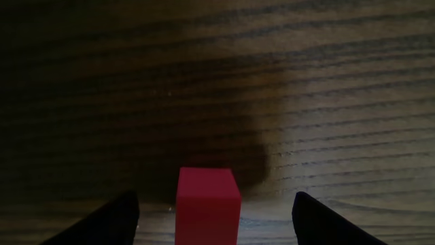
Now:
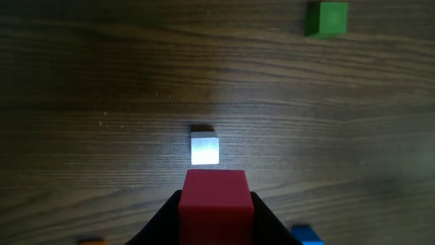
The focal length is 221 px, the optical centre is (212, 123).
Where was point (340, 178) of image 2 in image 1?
out of view
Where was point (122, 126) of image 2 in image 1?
out of view
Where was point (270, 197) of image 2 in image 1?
out of view
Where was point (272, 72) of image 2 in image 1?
out of view
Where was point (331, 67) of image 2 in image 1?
out of view
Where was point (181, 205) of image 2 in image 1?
on the gripper
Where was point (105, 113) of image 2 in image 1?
out of view
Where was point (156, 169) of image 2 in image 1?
out of view
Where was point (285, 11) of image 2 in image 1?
out of view
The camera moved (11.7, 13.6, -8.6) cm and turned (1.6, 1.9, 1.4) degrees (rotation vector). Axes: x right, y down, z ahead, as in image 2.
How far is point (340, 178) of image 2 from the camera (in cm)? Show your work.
Same point in image 1: out of view, so can't triangulate
Depth by eye ≈ 25.9 cm
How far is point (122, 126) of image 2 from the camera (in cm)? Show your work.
Same point in image 1: out of view, so can't triangulate
Depth by eye ≈ 22.0 cm
